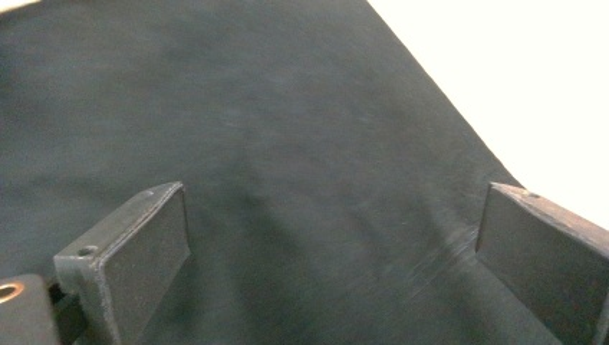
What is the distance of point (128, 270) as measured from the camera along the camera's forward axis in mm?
66

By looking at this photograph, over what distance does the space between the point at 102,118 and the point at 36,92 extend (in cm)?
3.0

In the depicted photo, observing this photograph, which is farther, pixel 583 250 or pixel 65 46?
pixel 65 46

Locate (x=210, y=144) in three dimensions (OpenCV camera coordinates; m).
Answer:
(-0.045, -0.013, 0.151)

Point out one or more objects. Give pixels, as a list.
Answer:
- black cloth [252,122]

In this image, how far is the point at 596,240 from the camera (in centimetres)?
6.3

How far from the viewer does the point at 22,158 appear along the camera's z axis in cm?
13.1

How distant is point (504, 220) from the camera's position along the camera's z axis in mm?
83

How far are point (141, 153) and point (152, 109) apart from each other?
0.024 meters

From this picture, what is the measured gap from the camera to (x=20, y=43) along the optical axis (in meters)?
0.146

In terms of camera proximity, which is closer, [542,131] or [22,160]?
[22,160]

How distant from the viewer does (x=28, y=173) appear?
4.74 inches

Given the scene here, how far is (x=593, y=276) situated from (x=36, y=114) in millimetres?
197

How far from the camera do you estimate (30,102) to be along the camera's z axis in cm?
13.8

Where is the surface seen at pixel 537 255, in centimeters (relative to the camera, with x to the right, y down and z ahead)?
(5.6, 2.0, 7.4)

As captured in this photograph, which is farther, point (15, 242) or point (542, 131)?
point (542, 131)

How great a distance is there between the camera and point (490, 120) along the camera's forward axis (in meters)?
0.163

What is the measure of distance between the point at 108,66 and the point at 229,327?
0.132m
